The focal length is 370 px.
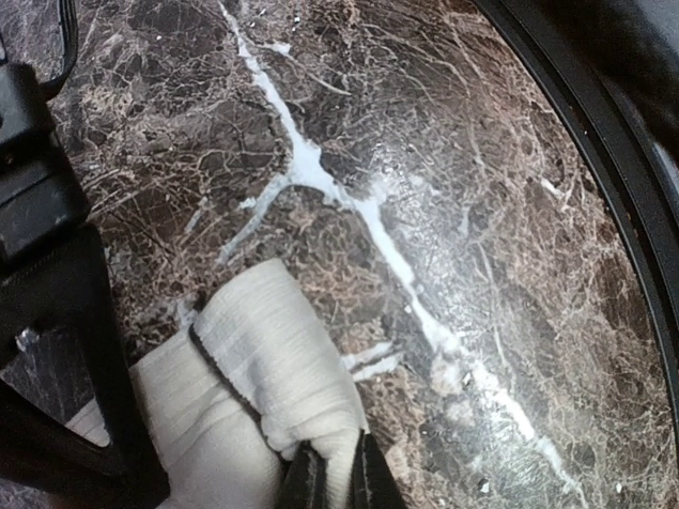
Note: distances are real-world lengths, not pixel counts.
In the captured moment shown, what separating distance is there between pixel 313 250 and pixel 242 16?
0.373ft

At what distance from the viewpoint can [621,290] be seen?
120 millimetres

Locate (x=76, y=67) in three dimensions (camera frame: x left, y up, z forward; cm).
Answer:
(12.7, 9.1, 13.0)

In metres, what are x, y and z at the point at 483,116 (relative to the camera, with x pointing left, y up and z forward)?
(-0.058, 0.055, 0.132)

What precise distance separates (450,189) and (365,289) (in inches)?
1.83

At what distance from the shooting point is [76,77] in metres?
0.129

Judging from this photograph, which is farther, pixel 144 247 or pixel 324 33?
pixel 324 33

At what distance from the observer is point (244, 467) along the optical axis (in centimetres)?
9.6

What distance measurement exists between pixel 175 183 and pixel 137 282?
37mm

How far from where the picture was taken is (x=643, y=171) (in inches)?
5.21

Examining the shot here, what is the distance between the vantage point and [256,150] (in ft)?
0.405

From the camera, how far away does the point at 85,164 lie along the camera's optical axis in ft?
0.393

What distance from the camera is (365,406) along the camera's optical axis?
108 mm

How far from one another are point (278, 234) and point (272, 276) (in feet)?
0.063

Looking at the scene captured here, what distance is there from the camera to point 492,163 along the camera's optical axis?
127 mm

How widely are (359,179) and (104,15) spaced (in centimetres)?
16.7

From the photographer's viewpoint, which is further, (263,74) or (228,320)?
(263,74)

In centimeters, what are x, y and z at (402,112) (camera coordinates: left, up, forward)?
(-2.4, 5.3, 13.0)

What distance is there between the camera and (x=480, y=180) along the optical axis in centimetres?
12.5

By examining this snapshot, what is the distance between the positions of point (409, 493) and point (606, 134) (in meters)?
0.173

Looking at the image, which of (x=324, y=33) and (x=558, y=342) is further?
(x=324, y=33)
